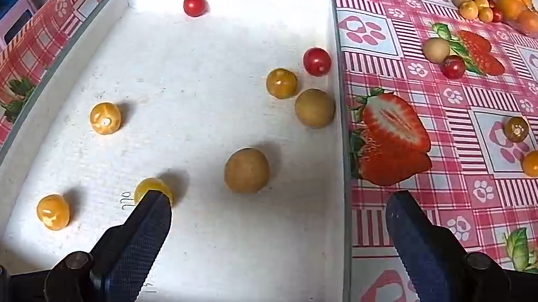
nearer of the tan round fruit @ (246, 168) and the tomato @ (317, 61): the tan round fruit
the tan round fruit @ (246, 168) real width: 25 mm
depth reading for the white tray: 155 mm
